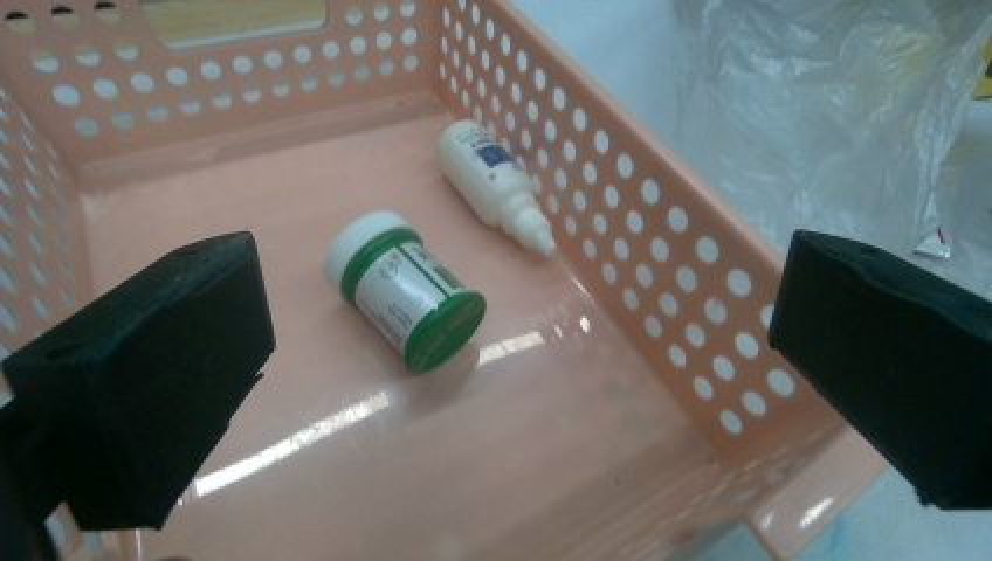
The width of the little white dropper bottle is 1 inch.
The distance from the camera to the small jar seen at x=384, y=272 is 7 inches.
Looking through the camera, the pink perforated basket is about 8 inches away.
